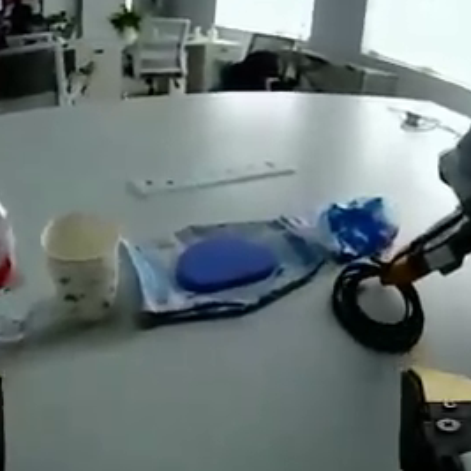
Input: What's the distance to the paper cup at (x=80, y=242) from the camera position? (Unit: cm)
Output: I'd say 32.8 centimeters.
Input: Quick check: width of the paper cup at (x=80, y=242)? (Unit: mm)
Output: 57 millimeters
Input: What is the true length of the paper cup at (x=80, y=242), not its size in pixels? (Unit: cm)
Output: About 9.4 centimeters.
